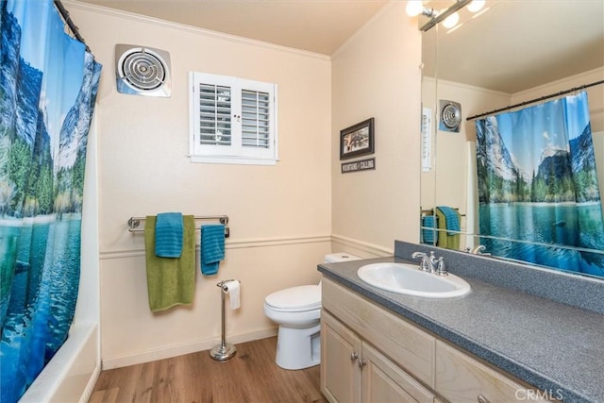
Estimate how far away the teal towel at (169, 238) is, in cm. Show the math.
Endpoints: (169, 212), (169, 258)
Physical size ≈ 31.5 cm
Size in the image = 258 - 212 = 46 px
Focal length ≈ 280 px
Distance = focal length * physical size / size in the image = 280 * 31.5 / 46 = 191.7 cm
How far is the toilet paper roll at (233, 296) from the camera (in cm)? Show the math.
Endpoints: (230, 280), (238, 308)
Physical size ≈ 21.6 cm
Size in the image = sqrt((238 - 230)^2 + (308 - 280)^2) = 29 px
Distance = focal length * physical size / size in the image = 280 * 21.6 / 29 = 208.6 cm
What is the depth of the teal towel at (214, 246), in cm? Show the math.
Endpoints: (212, 224), (212, 275)
Physical size ≈ 37.8 cm
Size in the image = 275 - 224 = 51 px
Distance = focal length * physical size / size in the image = 280 * 37.8 / 51 = 207.5 cm
